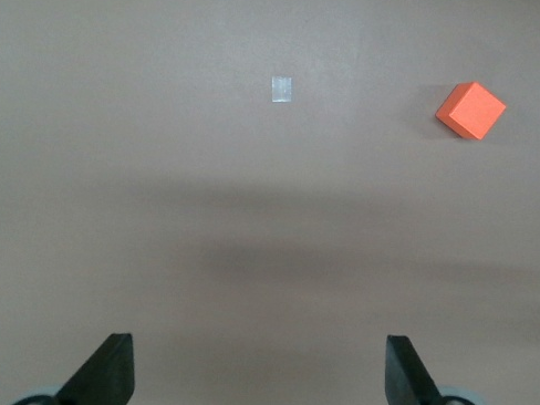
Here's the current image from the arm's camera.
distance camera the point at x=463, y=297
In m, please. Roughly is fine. 0.58 m
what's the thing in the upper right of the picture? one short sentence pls It is a plain orange cube.
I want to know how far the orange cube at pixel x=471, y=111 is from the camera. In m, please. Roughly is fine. 0.48 m
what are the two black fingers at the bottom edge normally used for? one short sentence They are normally used for gripping and picking up objects.
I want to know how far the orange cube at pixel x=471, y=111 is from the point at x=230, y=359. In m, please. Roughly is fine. 0.45 m
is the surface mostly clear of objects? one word Yes
